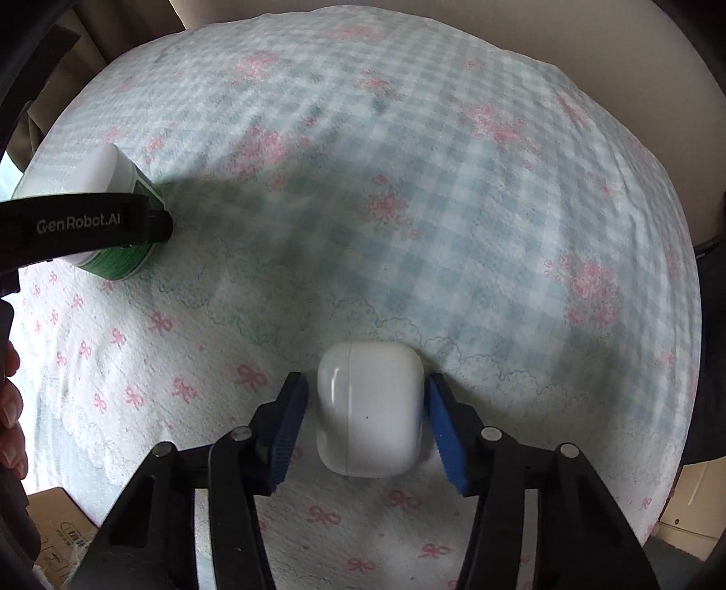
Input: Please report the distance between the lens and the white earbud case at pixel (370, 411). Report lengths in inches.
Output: 4.1in
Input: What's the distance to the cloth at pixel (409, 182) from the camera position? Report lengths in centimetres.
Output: 13.1cm
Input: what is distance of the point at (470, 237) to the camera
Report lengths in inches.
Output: 4.9in
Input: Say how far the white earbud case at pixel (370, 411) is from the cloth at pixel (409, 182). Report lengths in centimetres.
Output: 11.0cm
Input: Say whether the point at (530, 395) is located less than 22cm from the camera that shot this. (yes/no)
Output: yes
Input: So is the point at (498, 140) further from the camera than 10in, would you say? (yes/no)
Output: no
